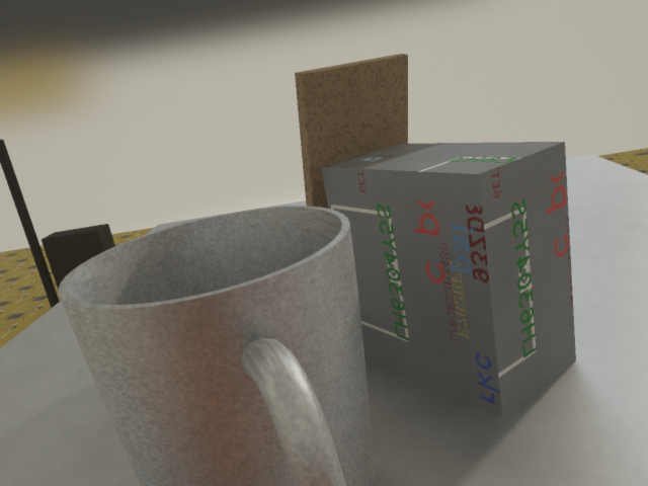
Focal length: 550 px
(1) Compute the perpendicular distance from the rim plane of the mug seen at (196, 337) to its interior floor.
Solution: around 0.090 meters
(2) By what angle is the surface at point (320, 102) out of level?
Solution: around 80°
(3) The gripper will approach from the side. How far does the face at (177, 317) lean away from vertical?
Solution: around 2°
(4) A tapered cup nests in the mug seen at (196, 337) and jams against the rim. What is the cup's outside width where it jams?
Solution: around 0.079 meters
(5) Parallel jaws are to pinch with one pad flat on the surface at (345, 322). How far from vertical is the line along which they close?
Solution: around 87°
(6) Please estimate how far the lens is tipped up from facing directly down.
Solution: around 73°
